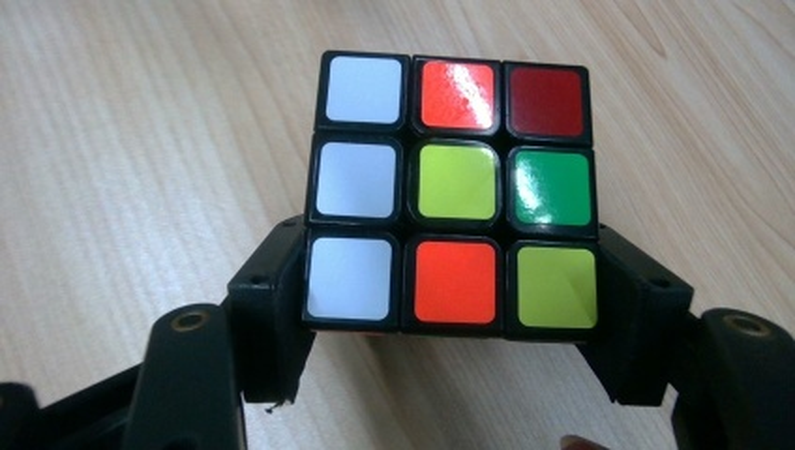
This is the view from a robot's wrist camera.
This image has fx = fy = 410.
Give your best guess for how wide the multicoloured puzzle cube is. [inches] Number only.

2.0

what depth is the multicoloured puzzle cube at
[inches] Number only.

2.7

